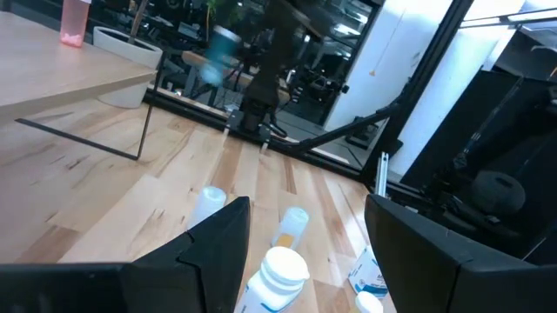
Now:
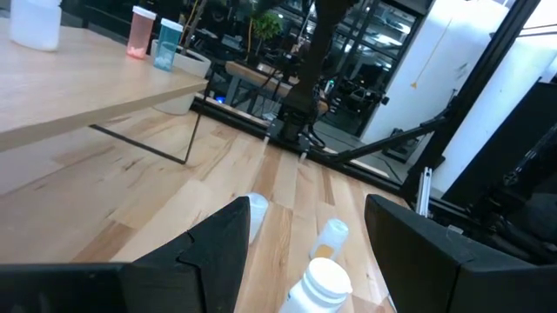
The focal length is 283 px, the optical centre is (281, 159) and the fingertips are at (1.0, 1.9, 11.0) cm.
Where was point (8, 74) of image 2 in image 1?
out of view
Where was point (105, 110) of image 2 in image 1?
[38, 102]
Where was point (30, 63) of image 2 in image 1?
out of view
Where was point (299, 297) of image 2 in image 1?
[257, 287]
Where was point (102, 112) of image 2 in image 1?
[34, 104]
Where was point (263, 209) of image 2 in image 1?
[221, 202]
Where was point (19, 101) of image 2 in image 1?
out of view
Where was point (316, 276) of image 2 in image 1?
[273, 265]
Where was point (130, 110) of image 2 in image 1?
[69, 102]
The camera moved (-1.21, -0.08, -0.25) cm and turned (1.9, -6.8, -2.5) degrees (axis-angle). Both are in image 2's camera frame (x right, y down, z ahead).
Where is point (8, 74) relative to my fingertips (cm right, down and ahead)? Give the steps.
Same point in image 1: out of view, so can't triangulate
Depth ≈ 18.6 cm
Right of the camera ≈ -18.2 cm
Down from the camera ≈ -5.7 cm
Offset = (right, down, depth) − fingertips = (-18.2, -5.7, 18.6) − (1.0, 1.9, 11.0) = (-19.2, -7.6, 7.6) cm
Between the fingers? no
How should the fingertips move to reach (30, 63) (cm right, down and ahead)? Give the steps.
Same point in image 1: out of view, so can't triangulate
Depth ≈ 21.9 cm
Right of the camera ≈ -19.7 cm
Down from the camera ≈ -7.6 cm
Offset = (right, down, depth) − fingertips = (-19.7, -7.6, 21.9) − (1.0, 1.9, 11.0) = (-20.7, -9.5, 10.9) cm
Between the fingers? no
